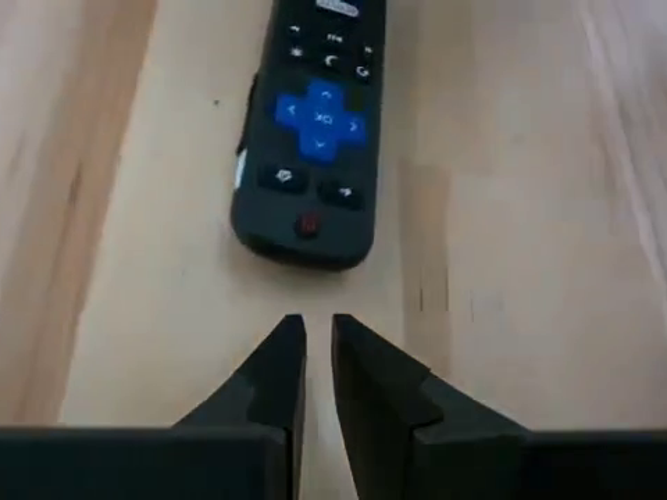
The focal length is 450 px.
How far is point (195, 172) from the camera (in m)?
0.140
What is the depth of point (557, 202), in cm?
15.9
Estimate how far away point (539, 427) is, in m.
0.126
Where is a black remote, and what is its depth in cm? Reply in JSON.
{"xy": [303, 207], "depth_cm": 12.0}
